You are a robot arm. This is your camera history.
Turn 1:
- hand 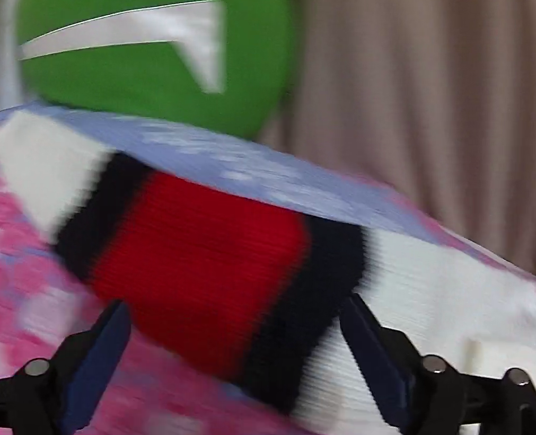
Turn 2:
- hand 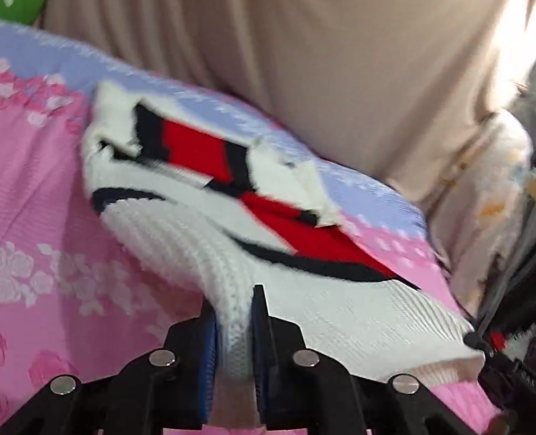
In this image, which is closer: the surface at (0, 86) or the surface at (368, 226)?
The surface at (0, 86)
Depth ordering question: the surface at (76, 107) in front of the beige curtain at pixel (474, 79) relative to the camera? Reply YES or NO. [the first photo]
NO
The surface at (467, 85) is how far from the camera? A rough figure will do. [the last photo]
0.76 m
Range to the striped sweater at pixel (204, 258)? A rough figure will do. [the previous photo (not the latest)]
0.21 m
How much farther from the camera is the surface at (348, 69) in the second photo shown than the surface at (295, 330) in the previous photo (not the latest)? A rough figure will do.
0.49 m
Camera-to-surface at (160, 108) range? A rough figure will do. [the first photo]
0.33 m
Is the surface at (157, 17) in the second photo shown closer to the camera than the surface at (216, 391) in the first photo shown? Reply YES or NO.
NO
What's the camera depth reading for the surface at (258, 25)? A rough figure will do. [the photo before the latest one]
0.31 m
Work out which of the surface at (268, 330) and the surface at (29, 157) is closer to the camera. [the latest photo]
The surface at (268, 330)
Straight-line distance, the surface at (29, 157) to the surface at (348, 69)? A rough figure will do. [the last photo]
0.64 m
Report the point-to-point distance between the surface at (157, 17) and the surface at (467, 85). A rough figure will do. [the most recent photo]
0.83 m
